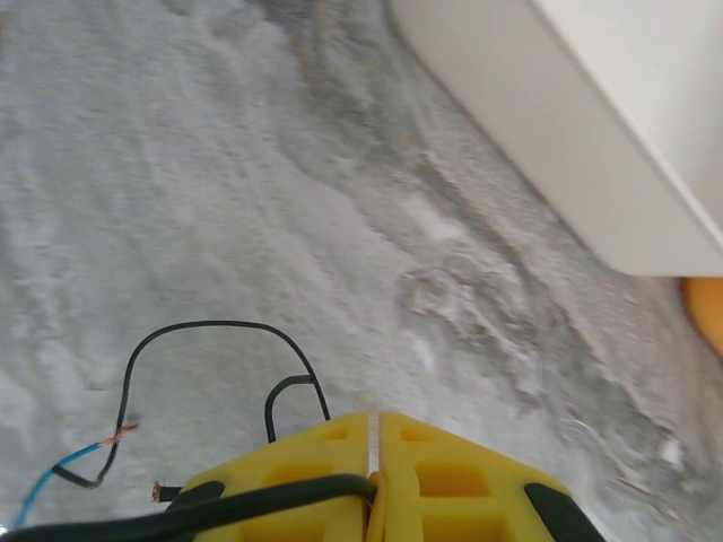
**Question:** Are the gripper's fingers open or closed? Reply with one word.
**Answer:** Closed

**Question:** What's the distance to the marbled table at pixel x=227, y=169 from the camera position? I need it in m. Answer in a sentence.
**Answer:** Measured from the camera, the marbled table at pixel x=227, y=169 is 0.179 m away.

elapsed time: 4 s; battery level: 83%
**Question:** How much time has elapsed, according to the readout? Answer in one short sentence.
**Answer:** The elapsed time is 4 seconds.

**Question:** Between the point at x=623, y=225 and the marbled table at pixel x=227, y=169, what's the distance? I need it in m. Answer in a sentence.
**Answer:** In the real scene, the point at x=623, y=225 and the marbled table at pixel x=227, y=169 are separated by 0.188 m, point to point.

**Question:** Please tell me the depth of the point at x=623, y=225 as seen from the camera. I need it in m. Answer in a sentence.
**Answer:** The camera sees the point at x=623, y=225 at a depth of 0.218 m.

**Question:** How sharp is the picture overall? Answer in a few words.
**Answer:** Somewhat soft and blurry

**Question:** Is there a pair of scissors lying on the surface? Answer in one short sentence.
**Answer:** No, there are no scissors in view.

